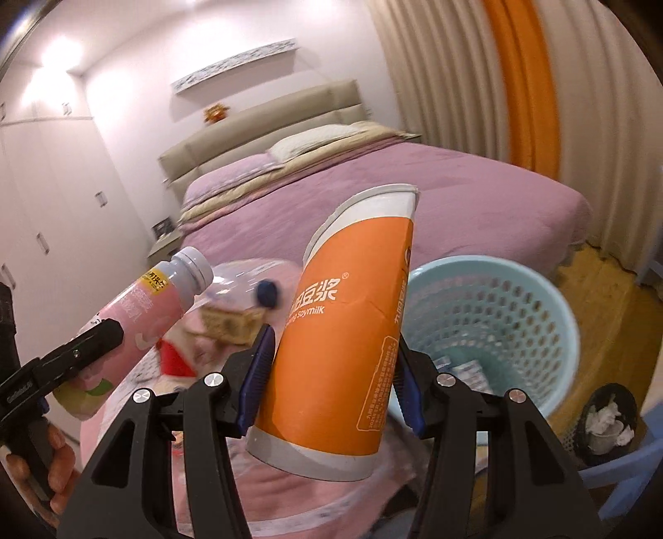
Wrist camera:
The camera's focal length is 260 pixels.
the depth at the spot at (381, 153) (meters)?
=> approximately 1.546 m
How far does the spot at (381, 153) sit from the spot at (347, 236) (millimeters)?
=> approximately 1647 mm
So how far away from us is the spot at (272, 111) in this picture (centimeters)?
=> approximately 179.9 cm
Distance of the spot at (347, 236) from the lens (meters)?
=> approximately 0.115 m
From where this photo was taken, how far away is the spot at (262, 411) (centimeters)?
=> approximately 8.5 cm
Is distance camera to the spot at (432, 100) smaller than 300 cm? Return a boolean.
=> true
